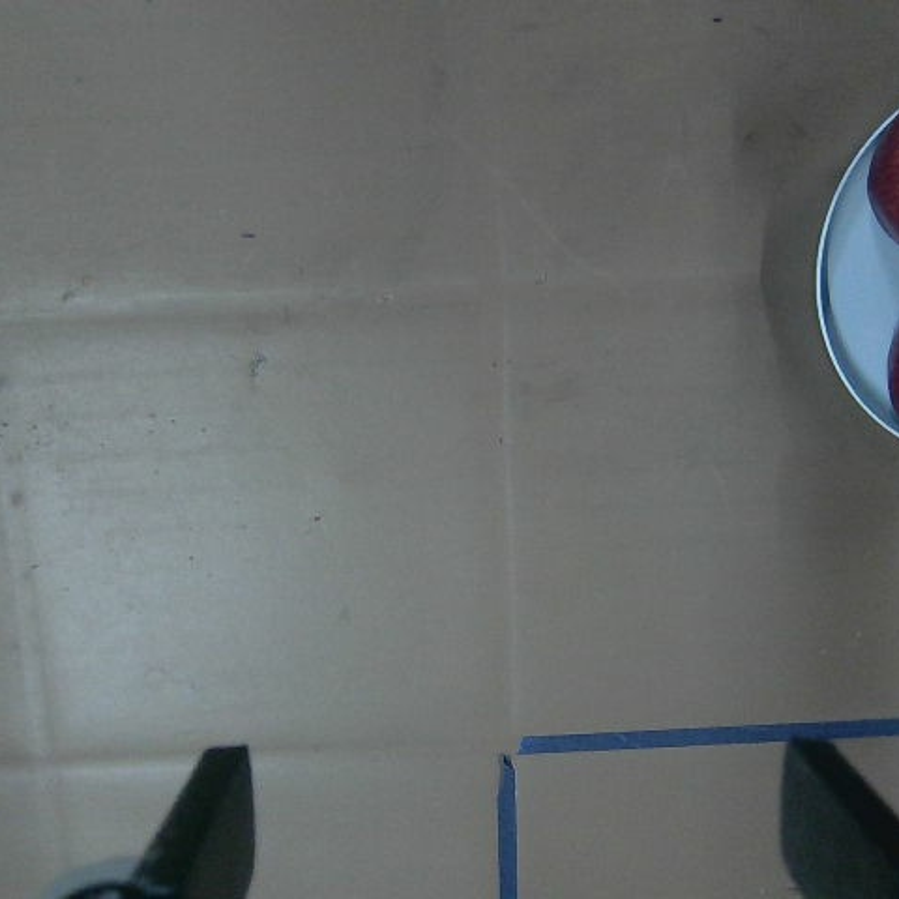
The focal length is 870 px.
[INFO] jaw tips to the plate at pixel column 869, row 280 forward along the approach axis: 10 inches
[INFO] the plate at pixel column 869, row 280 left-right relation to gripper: right
